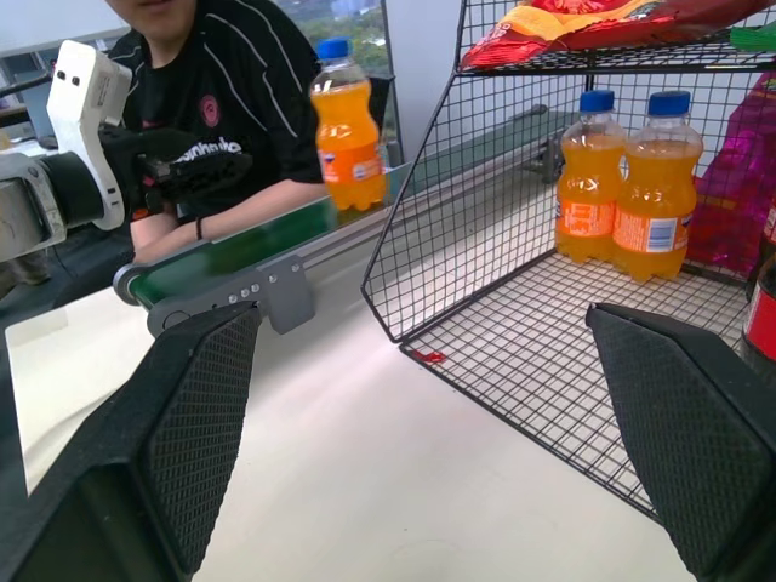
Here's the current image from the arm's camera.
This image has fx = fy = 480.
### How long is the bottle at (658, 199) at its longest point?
Around 157 mm

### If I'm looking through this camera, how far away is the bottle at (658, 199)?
Around 393 mm

